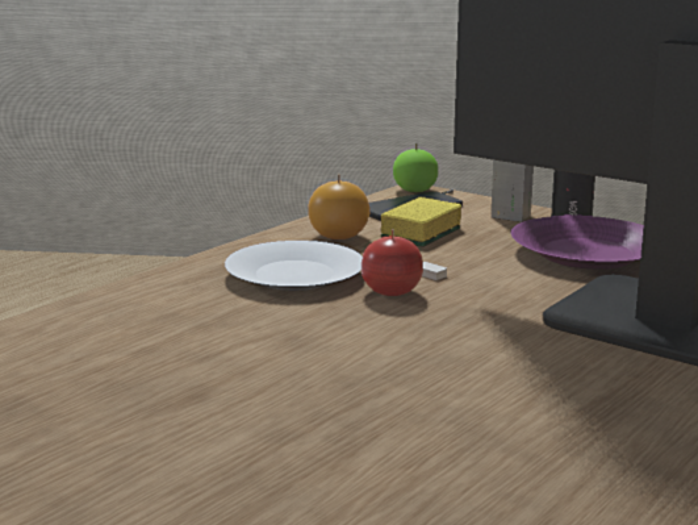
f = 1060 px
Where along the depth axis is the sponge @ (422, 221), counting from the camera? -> The sponge @ (422, 221) sits about 130.2cm away.
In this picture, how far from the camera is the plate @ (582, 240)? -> That's 132.8cm.
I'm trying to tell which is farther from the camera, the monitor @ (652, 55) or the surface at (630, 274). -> the surface at (630, 274)
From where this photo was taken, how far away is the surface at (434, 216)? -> 132.3cm from the camera.
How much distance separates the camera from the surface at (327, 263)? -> That's 123.2cm.
